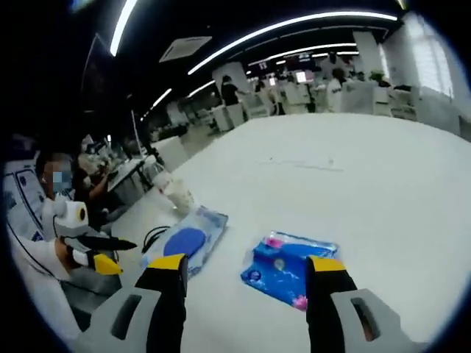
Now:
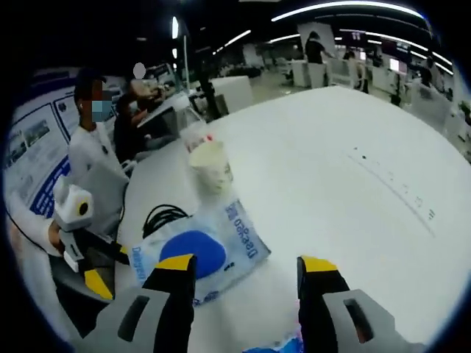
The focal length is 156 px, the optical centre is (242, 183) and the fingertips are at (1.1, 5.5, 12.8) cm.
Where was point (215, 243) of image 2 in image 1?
[198, 229]
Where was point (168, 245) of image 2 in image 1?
[168, 244]
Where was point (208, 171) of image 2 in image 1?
[179, 195]
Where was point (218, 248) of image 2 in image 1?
[200, 231]
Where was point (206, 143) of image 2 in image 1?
[171, 183]
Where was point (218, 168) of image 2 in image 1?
[184, 193]
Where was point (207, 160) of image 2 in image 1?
[176, 189]
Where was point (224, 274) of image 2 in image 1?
[206, 245]
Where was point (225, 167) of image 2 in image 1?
[187, 192]
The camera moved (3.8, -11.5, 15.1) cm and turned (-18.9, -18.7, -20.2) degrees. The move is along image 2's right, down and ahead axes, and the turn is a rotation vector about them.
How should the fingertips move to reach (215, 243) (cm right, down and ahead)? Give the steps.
In image 1: (198, 229)
Lens distortion: small
Without the rotation = (198, 229) rotated by (18.9, 18.7, 20.2) degrees = (247, 168)
Disparity in y = 168 - 243 = -75 px
Pixels from centre = 168 - 183 = -15 px
Depth = (focal length * move down - pixels from centre * move ahead) / disparity = (156 * (-11.5) - (-15) * 15.1) / (-75) = (-1794 - (-226.5)) / (-75) = -1567.5 / (-75) = 20.9 cm
Right of the camera ≈ -3.8 cm
Down from the camera ≈ 8.6 cm
Offset = (right, down, depth) - fingertips = (-3.8, 8.6, 20.9) - (1.1, 5.5, 12.8) = (-4.9, 3.1, 8.1) cm
Would the fingertips close on that exact spot? no
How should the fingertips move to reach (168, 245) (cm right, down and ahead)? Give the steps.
In image 1: (168, 244)
Lens distortion: noticeable, but triangulation still works here
Without the rotation = (168, 244) rotated by (18.9, 18.7, 20.2) degrees = (220, 171)
Disparity in y = 171 - 245 = -74 px
Pixels from centre = 171 - 183 = -12 px
Depth = (focal length * move down - pixels from centre * move ahead) / disparity = (156 * (-11.5) - (-12) * 15.1) / (-74) = (-1794 - (-181.2)) / (-74) = -1612.8 / (-74) = 21.8 cm
Right of the camera ≈ -11.9 cm
Down from the camera ≈ 10.0 cm
Offset = (right, down, depth) - fingertips = (-11.9, 10.0, 21.8) - (1.1, 5.5, 12.8) = (-13.0, 4.5, 9.0) cm
Would the fingertips close on that exact spot? no
